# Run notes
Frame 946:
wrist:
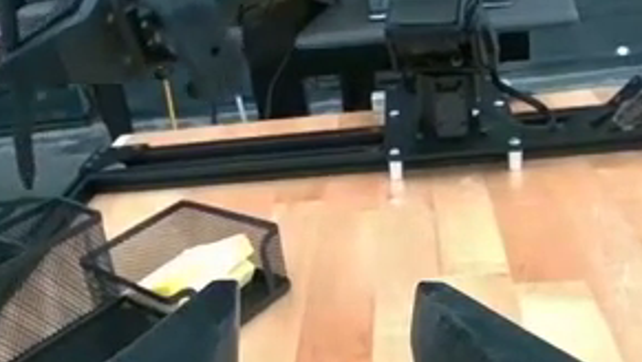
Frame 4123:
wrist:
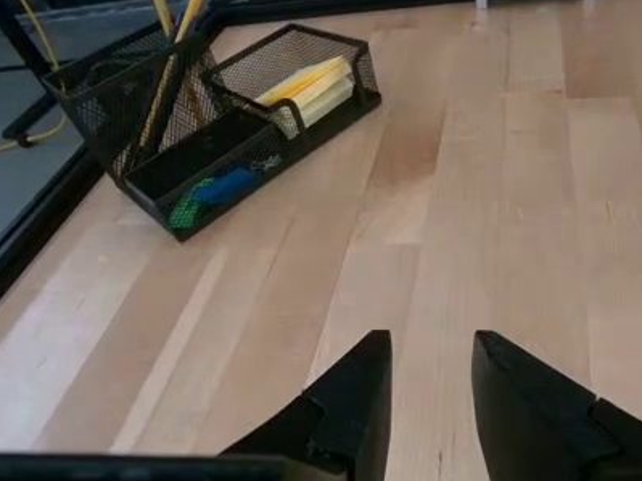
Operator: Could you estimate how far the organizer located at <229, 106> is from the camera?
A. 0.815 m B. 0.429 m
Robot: B.
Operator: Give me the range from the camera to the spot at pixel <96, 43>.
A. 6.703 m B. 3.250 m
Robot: B.
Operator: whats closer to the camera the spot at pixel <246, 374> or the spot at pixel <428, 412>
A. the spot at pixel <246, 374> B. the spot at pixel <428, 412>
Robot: B.
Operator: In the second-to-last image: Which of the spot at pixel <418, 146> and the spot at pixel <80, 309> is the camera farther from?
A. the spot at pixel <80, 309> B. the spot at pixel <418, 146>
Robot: B.
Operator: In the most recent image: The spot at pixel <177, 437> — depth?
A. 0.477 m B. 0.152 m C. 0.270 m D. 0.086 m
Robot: C.
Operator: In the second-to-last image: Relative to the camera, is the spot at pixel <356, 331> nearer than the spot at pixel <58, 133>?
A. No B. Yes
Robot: B.
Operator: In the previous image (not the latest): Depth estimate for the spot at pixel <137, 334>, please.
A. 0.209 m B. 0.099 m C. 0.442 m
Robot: C.
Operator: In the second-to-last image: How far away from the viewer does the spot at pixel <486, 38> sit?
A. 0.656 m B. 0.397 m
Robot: A.
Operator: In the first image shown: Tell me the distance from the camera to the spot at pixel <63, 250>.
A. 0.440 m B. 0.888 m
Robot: A.
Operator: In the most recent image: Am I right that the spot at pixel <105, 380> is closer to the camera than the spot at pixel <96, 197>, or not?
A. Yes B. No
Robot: A.
